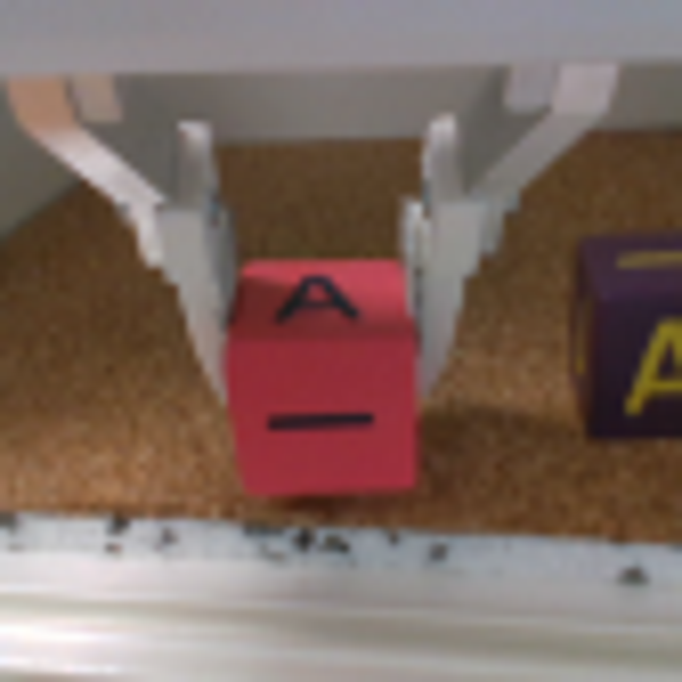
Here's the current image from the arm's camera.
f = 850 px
Answer this for the image: the point at column 548, row 255 closer to the camera than the point at column 661, row 548?
Answer: no
what is distance between the point at column 377, row 215 and the point at column 548, row 255
Use a full sentence.
Answer: Measured in 3D, the distance from the point at column 377, row 215 to the point at column 548, row 255 is 82 millimetres.
depth of the point at column 93, row 580
Use a full sentence.
Answer: The estimated depth of the point at column 93, row 580 from the camera is 196 millimetres.
Between the point at column 190, row 361 and the point at column 377, row 215, which is further from where the shot was taken? Use a full sentence.
Answer: For the point at column 377, row 215 versus the point at column 190, row 361, the deeper object is the point at column 377, row 215.
